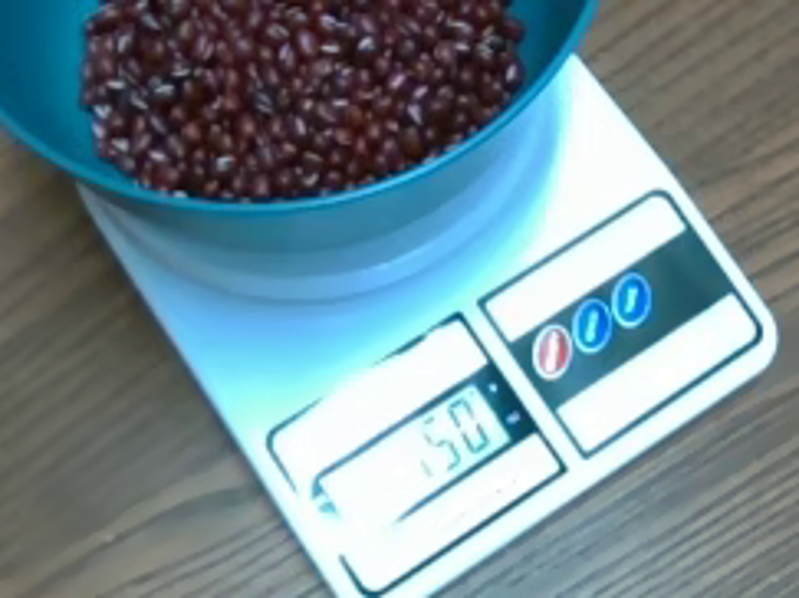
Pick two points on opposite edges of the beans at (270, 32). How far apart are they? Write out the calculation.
Physical size ≈ 12.5 cm
Edge pixels: (87, 32), (524, 32)
Apparent size = 524 - 87 = 437 px
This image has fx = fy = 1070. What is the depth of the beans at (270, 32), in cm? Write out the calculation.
Distance from the camera = focal length * physical size / apparent size = 1070 * 12.5 / 437 = 30.6 cm
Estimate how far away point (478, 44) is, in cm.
29.8
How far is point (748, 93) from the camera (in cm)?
35.6
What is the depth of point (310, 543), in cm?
29.8
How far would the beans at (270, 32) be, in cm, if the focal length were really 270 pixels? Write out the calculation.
Distance from the camera = focal length * physical size / apparent size = 270 * 12.5 / 437 = 7.7 cm
